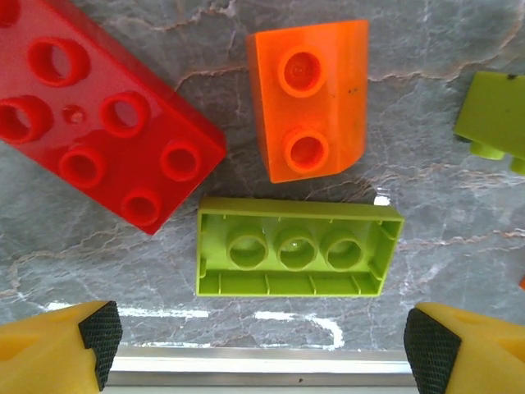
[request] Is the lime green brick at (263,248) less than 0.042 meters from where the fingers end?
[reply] yes
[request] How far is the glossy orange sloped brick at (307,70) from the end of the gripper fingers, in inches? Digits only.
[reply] 2.7
